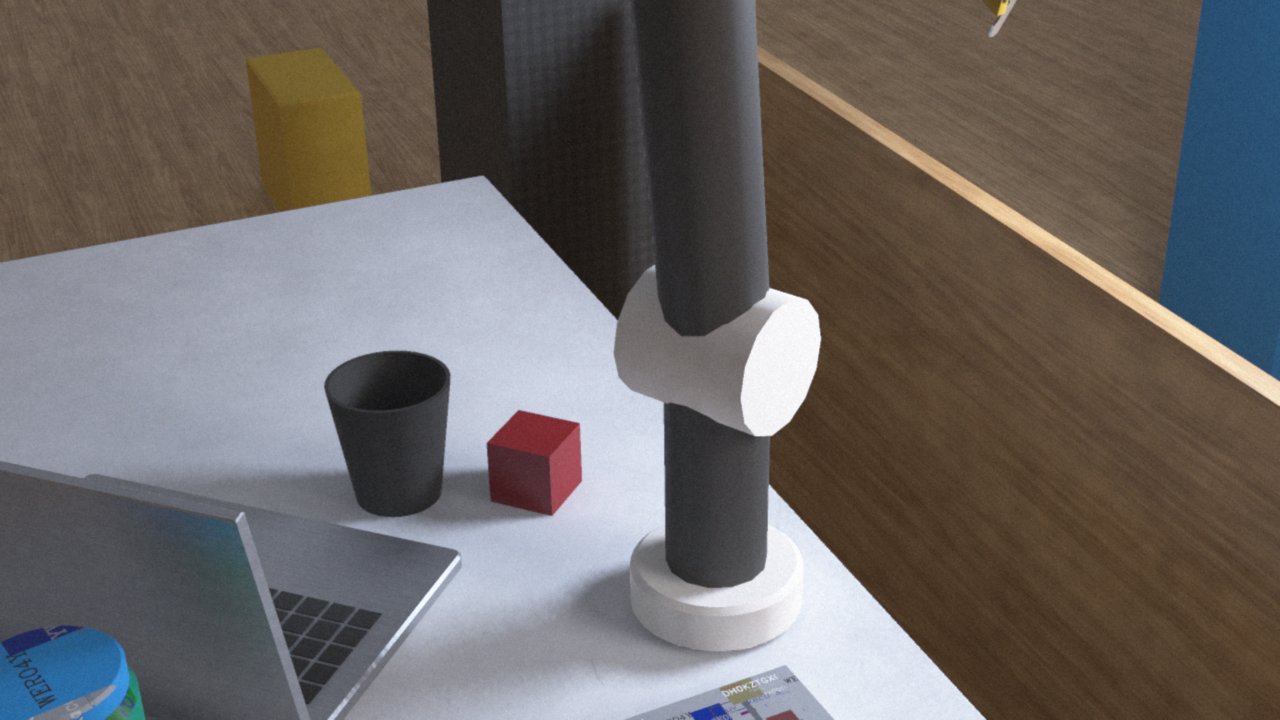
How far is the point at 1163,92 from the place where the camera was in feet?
11.934

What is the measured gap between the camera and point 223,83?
378.4 centimetres

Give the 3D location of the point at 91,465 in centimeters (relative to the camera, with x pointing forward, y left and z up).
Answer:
(128.5, 40.7, -7.8)

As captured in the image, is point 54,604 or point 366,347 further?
point 366,347

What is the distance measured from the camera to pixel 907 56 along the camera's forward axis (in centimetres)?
386.3

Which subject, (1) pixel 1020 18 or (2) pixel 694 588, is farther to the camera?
(1) pixel 1020 18

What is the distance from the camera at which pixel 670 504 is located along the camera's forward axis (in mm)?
1072

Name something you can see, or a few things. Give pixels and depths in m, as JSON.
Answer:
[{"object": "cup", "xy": [395, 439], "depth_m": 1.176}, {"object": "laptop", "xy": [213, 593], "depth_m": 0.926}]

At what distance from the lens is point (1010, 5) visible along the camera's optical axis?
1.235m

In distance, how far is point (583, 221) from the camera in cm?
193.0

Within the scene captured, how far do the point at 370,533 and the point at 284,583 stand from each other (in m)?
0.074

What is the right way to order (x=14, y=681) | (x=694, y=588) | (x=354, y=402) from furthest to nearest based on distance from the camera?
(x=354, y=402) → (x=694, y=588) → (x=14, y=681)

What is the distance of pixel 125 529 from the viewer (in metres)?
0.917

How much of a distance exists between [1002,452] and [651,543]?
0.345 meters

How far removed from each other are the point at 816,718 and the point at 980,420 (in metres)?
0.419

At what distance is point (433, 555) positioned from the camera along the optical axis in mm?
1156

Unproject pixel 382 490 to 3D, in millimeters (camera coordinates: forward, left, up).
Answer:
(1204, 179, -91)

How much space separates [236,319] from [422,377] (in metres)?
0.318
